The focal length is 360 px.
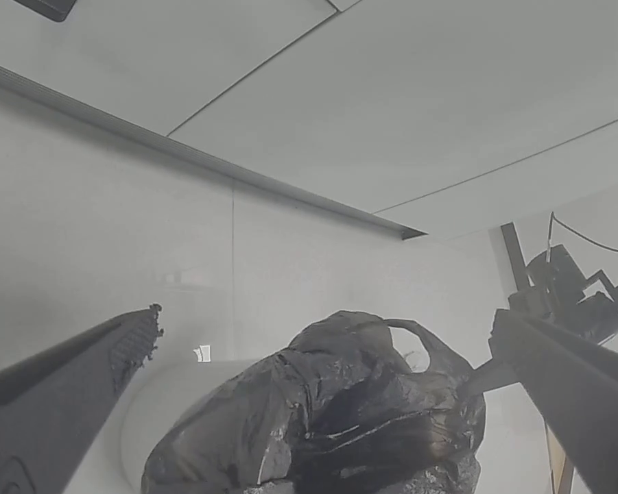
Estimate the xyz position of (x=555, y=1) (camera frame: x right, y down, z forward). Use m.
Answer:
(0.191, -0.173, 0.189)

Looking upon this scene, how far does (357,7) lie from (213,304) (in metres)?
0.41

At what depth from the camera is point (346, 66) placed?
0.846 ft

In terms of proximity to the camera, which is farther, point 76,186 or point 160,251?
point 160,251

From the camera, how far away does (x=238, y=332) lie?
0.51 m

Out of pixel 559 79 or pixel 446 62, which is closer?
pixel 446 62

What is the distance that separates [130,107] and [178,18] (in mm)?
123

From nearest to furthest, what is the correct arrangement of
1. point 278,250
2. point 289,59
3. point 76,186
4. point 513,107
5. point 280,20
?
point 280,20, point 289,59, point 513,107, point 76,186, point 278,250

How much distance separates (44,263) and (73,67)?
0.21 metres

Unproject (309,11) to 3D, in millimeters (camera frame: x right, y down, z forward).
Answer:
(-1, -154, 201)

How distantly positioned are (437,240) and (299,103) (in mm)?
1055

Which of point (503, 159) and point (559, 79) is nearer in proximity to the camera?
point (559, 79)

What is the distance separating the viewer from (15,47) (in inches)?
7.81

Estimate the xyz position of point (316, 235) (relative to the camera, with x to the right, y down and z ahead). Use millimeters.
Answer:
(14, -22, 701)

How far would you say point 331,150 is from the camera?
1.315 ft

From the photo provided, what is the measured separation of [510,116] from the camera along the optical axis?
351mm

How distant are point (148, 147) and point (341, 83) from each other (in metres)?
0.30

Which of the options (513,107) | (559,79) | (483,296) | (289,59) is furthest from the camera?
(483,296)

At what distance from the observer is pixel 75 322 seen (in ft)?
1.13

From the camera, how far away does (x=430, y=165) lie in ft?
1.52

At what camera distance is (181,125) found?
326mm

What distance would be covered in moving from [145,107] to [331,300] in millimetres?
491

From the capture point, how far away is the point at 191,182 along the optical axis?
498mm
